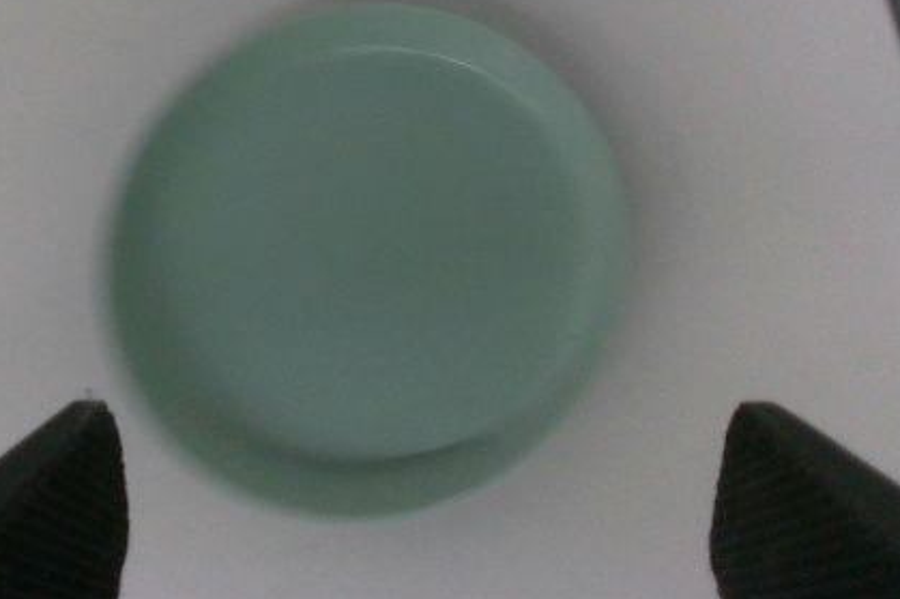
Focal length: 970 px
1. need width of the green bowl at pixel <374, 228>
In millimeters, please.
It measures about 182 mm.
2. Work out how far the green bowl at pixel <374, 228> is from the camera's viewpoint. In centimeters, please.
I'd estimate 36.5 cm.
